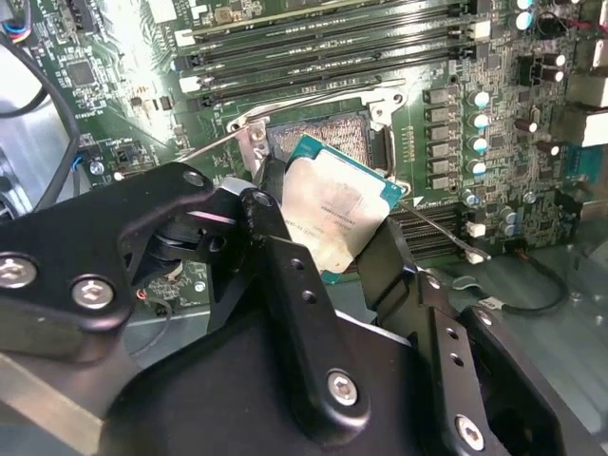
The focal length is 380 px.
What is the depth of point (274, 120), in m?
0.22
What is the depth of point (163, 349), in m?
0.24
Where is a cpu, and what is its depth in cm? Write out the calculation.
Location: (332, 214)
Endpoints: (286, 170), (370, 238)
Size in the image = √((370 − 286)² + (238 − 170)²) = 108 px
True size ≈ 4.3 cm
Distance from the camera = focal length × true size / size in the image = 380 × 4.3 / 108 = 15.1 cm
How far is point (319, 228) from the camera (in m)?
0.15
